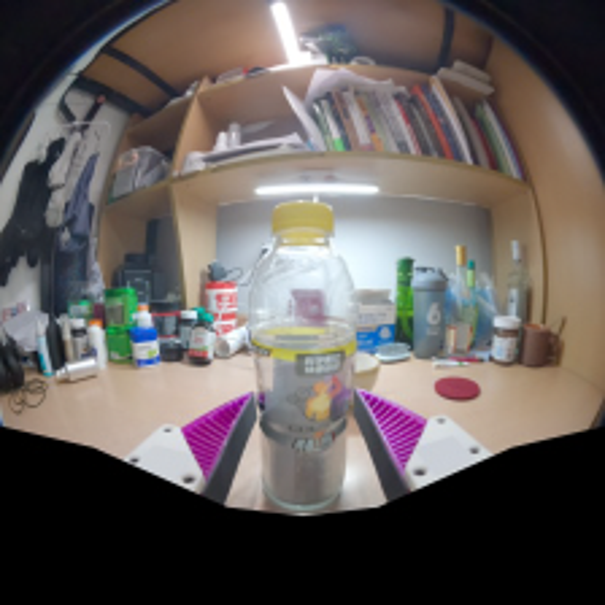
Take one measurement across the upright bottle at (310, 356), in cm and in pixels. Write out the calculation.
True size ≈ 5.8 cm
Edge pixels: (255, 356), (352, 356)
Size in the image = 352 - 255 = 97 px
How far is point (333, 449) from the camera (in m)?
0.139
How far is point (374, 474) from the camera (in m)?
0.179
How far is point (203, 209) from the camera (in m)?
0.686
